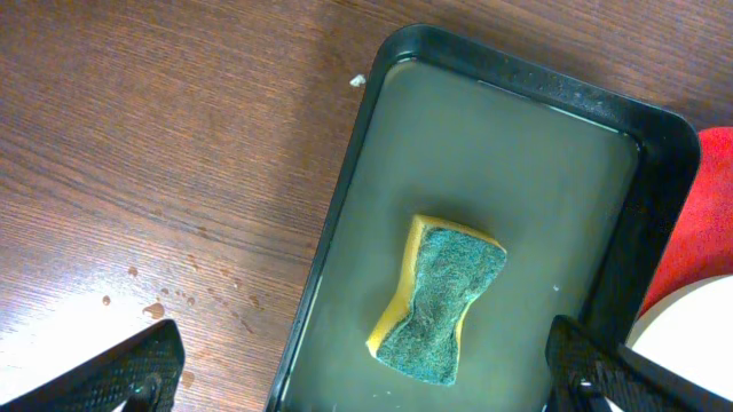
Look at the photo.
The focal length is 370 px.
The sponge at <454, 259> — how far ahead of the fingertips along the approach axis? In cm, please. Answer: I'd say 11.0 centimeters.
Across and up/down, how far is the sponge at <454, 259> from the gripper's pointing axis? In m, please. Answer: Shift 0.051 meters to the right and 0.050 meters down.
